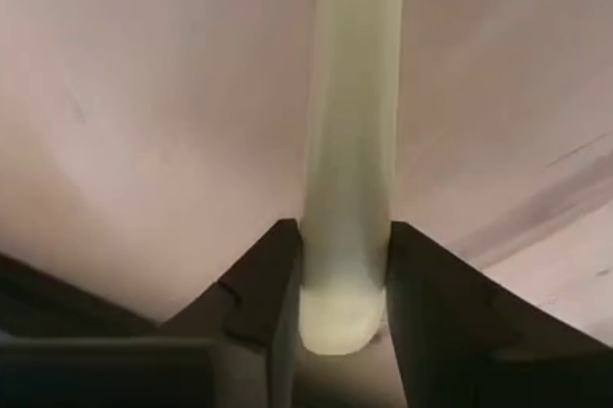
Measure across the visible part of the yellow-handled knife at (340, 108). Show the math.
Actual size ≈ 1.5 cm
Opposite edges: (309, 106), (396, 114)
Size in the image = √((396 - 309)² + (114 - 106)²) = 87 px
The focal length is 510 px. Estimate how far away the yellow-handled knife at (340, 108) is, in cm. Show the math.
Distance = focal length · actual size / size in the image = 510 · 1.5 / 87 = 8.8 cm
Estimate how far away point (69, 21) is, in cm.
10.3
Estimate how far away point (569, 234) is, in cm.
12.2
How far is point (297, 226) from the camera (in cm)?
9.9
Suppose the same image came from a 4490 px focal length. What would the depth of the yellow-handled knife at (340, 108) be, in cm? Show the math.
Distance = focal length · actual size / size in the image = 4490 · 1.5 / 87 = 77.4 cm
